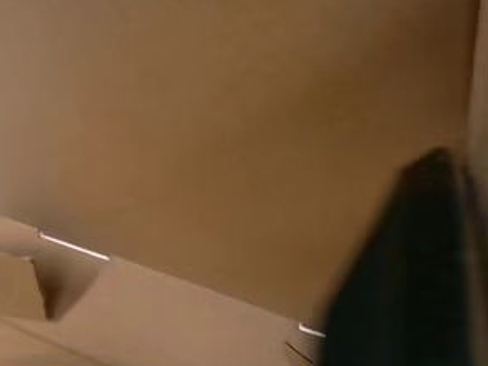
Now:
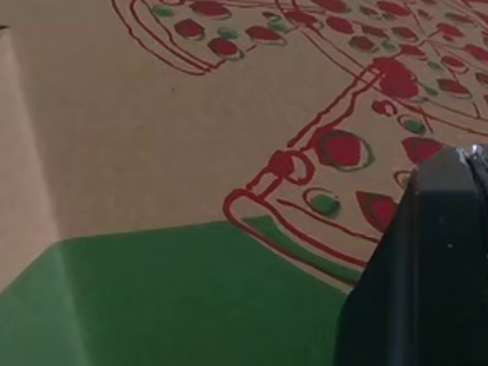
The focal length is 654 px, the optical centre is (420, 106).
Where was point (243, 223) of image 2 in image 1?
moved
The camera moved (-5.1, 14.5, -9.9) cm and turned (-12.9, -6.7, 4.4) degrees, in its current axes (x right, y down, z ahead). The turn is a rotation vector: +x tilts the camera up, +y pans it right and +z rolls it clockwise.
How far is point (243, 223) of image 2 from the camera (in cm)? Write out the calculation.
Match in image 1: it moved, so can't triangulate
Estimated depth: about 9.6 cm
